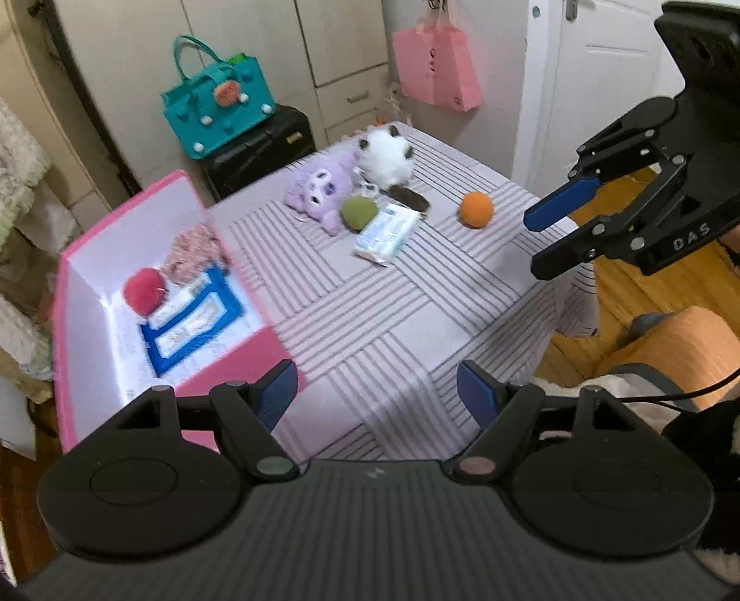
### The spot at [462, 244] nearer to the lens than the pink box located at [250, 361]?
no

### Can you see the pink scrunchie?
yes

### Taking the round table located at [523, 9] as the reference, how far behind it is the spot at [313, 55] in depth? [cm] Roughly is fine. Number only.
not visible

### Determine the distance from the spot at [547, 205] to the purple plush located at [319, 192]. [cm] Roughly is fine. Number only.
29

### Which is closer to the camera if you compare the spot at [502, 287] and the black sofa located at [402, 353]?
not in the image

